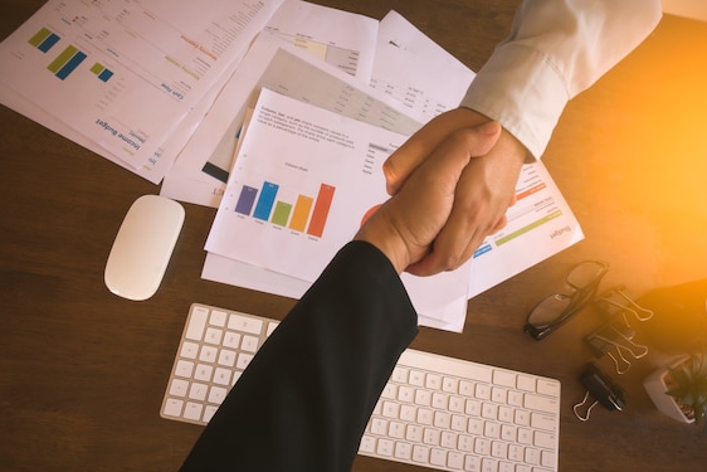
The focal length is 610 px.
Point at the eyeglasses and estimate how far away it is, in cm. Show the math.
Pixel: (566, 302)
Edge pixels: (530, 335), (605, 263)
Apparent size = sqrt((605 - 530)^2 + (335 - 263)^2) = 104 px
Actual size: about 11.4 cm
Distance = focal length * actual size / apparent size = 610 * 11.4 / 104 = 66.9 cm
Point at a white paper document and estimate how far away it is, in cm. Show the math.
Pixel: (315, 200)
Edge pixels: (242, 142), (463, 316)
Apparent size = sqrt((463 - 242)^2 + (316 - 142)^2) = 281 px
Actual size: about 31.1 cm
Distance = focal length * actual size / apparent size = 610 * 31.1 / 281 = 67.5 cm
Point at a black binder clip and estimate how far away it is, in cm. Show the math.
Pixel: (599, 393)
Edge pixels: (591, 363), (604, 407)
Apparent size = sqrt((604 - 591)^2 + (407 - 363)^2) = 46 px
Actual size: about 4.9 cm
Distance = focal length * actual size / apparent size = 610 * 4.9 / 46 = 65.0 cm
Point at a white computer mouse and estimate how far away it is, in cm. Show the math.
Pixel: (144, 247)
Edge pixels: (122, 296), (165, 198)
Apparent size = sqrt((165 - 122)^2 + (296 - 198)^2) = 107 px
Actual size: about 11.1 cm
Distance = focal length * actual size / apparent size = 610 * 11.1 / 107 = 63.3 cm
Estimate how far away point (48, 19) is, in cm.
70.4
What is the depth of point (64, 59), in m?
0.688
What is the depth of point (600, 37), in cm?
62.9
